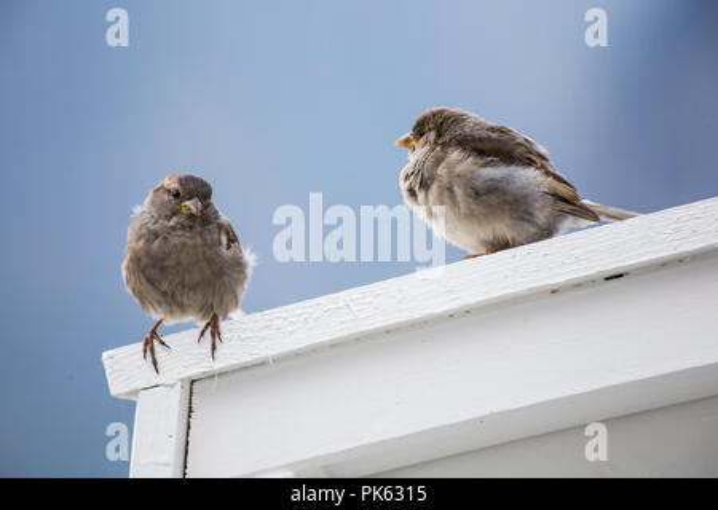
[INFO] grip width for the fluffy gray sparrow at (489, 185): 7.3 centimetres.
[INFO] the fluffy gray sparrow at (489, 185) z distance from camera: 71.1 centimetres.
[INFO] longest extent of the fluffy gray sparrow at (489, 185): 14.0 centimetres.
